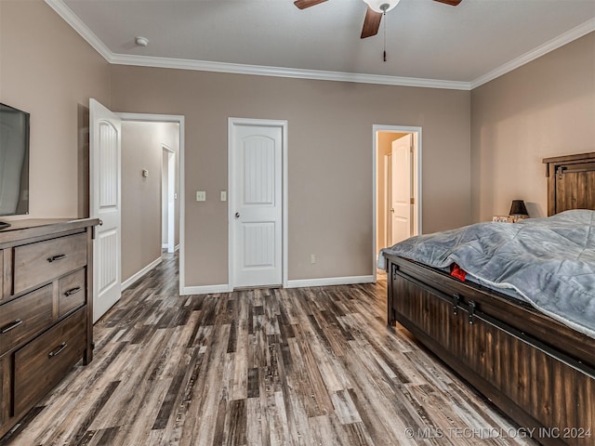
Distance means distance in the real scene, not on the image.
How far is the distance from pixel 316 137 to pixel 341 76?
2.78ft

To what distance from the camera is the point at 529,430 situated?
1.29 meters

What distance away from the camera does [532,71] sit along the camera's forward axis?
3289 mm

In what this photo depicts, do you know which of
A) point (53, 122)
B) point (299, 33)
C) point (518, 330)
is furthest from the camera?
point (299, 33)

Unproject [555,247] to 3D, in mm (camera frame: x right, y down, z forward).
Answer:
(1339, 128, 1520)

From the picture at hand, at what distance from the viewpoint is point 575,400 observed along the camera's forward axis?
110 centimetres

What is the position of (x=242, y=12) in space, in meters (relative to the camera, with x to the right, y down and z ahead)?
(-0.48, -1.81, 2.52)

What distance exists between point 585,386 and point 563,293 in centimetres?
33

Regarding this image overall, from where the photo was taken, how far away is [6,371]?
1.27 meters

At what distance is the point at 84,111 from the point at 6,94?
1.01 meters

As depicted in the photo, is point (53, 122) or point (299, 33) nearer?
point (53, 122)

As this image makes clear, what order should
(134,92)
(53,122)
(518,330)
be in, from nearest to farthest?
(518,330)
(53,122)
(134,92)

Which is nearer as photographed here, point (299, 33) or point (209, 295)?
point (299, 33)

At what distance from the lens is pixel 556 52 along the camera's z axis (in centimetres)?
302

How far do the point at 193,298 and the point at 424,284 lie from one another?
2.49 m

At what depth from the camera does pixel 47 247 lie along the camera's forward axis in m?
1.55

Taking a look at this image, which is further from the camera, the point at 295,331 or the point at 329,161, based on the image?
the point at 329,161

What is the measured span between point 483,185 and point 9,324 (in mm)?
4777

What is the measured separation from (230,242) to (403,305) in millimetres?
2121

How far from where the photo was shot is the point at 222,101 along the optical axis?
3516 millimetres

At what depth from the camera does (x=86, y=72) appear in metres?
2.81

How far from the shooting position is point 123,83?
332 centimetres

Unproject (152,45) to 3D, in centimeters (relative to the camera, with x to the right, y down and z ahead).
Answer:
(-151, -185, 305)
